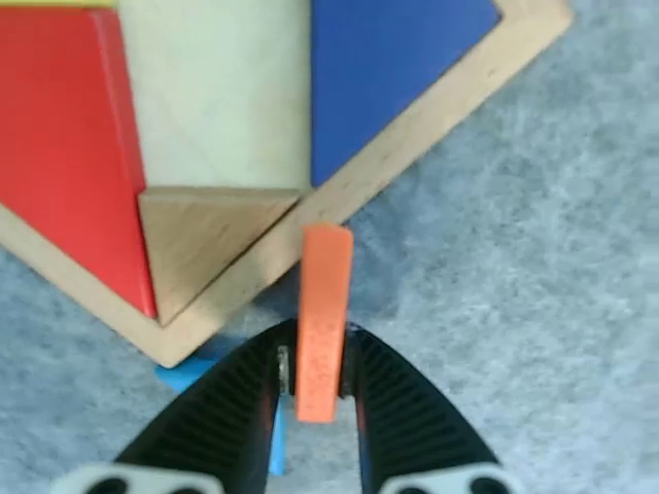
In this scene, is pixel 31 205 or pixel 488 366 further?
pixel 488 366

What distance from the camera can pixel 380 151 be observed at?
0.318 feet

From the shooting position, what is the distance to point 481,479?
75mm

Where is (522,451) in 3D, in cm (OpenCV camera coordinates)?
(5.5, 6.2, 14.2)

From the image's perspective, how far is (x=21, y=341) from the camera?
12.9 cm

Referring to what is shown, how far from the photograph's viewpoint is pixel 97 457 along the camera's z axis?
147 millimetres

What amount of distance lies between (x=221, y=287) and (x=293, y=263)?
0.061ft

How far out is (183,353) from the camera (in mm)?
119

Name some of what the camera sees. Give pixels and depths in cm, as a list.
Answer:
- small wood-coloured triangle (211, 236): 10.5 cm

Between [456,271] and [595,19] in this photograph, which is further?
[456,271]

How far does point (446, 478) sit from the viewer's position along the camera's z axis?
0.075 m

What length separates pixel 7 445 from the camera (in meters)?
0.146

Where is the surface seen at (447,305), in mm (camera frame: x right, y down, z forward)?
(28, 15, 121)

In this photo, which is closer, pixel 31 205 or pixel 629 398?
pixel 31 205

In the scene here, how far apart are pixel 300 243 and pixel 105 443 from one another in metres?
0.097

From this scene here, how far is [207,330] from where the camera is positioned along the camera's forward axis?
0.116 metres

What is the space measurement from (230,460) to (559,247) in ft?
0.287
